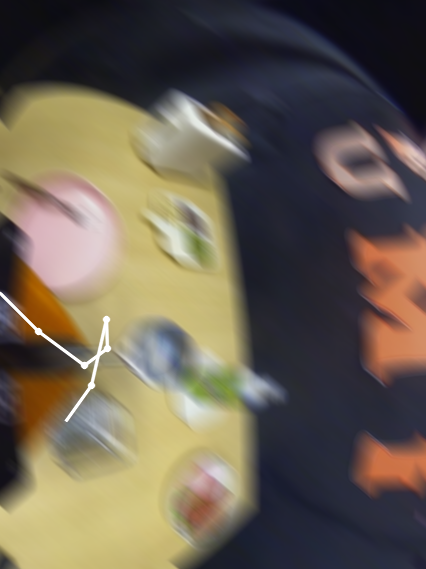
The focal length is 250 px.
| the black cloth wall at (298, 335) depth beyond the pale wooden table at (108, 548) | 45 cm |
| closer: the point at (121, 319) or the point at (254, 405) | the point at (121, 319) |
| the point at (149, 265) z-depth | 46 cm |
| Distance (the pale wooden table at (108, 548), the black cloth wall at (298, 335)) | 69 cm |
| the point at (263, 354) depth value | 69 cm |
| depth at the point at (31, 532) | 11 cm |
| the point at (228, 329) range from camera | 63 cm |
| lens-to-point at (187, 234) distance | 55 cm |
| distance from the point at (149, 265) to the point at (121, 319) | 13 cm |
